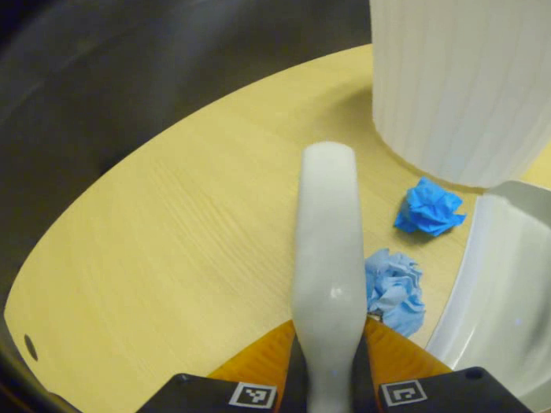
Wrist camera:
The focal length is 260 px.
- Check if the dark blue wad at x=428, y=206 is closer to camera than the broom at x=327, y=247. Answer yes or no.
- no
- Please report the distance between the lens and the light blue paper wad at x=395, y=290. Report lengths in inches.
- Close to 5.5 inches.
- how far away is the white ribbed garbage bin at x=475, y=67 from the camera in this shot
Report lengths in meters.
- Maybe 0.096 meters.
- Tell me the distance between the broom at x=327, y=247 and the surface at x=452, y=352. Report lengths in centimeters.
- ~13.2 centimeters
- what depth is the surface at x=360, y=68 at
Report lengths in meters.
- The depth is 0.390 meters.
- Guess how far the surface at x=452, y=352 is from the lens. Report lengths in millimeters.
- Roughly 115 millimeters from the viewpoint.
